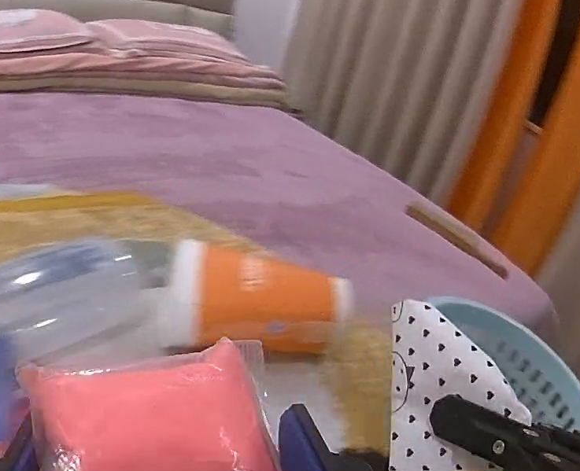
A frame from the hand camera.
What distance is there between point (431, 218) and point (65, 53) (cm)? 130.0cm
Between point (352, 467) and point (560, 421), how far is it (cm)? 54.3cm
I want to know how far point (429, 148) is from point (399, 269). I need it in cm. 132.5cm
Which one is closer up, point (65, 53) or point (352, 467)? Point (352, 467)
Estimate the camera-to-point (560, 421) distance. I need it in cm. 49.3cm
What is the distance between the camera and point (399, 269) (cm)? 102.7cm
